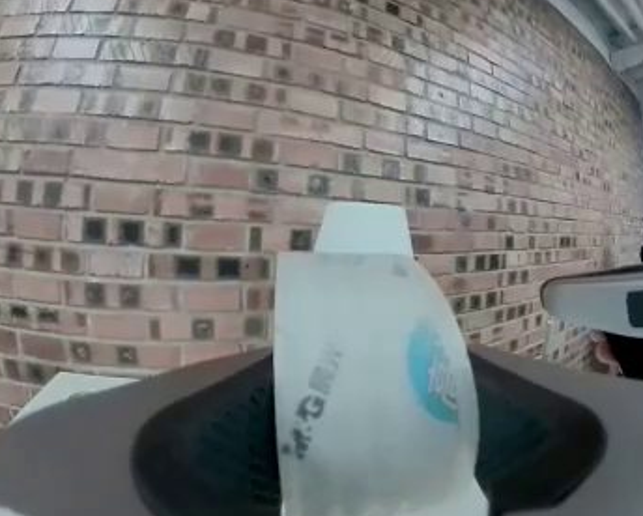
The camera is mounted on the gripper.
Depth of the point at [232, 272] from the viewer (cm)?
Roughly 54.4 cm from the viewpoint.
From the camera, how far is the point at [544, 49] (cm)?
78.7 cm.
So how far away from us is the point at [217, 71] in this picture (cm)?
Somewhere near 48.3 cm.
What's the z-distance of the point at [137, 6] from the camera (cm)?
The camera is 40.9 cm from the point at [137, 6].
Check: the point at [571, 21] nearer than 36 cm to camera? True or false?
false
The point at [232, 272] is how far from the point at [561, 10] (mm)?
I'd say 2032 mm.
